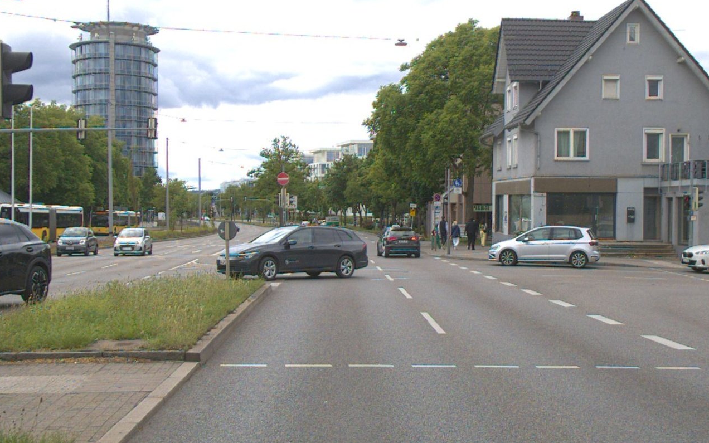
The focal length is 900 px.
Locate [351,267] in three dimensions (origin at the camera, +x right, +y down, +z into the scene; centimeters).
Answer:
(-7, 127, 2617)

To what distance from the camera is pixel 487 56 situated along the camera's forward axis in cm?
6012

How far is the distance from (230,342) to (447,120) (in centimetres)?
4764

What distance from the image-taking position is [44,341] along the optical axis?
397 inches

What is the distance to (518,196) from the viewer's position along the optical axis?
4798cm

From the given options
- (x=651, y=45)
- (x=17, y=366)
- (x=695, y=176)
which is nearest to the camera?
(x=17, y=366)

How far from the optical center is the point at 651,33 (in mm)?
43766

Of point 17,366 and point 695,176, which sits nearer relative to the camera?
point 17,366

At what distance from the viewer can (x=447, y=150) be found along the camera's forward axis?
58643mm

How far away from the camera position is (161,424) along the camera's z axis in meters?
7.00

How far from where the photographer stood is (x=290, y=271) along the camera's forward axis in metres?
24.9

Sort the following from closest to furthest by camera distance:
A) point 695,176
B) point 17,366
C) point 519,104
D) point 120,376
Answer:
point 120,376
point 17,366
point 695,176
point 519,104

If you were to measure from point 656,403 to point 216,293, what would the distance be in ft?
29.4

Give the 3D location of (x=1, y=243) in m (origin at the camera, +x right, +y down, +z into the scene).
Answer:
(-6.29, 0.37, 16.15)

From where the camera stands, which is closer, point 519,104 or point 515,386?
point 515,386

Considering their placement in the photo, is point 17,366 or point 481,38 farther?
point 481,38

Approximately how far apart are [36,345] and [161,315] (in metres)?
1.66

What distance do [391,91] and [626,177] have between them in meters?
21.7

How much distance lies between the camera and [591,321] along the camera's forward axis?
14.9 m

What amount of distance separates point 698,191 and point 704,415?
104 ft

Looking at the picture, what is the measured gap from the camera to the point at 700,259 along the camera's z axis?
111 feet

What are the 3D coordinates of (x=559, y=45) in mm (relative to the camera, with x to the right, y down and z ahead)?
(10928, -8914, 47882)

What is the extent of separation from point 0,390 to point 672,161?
40878 millimetres
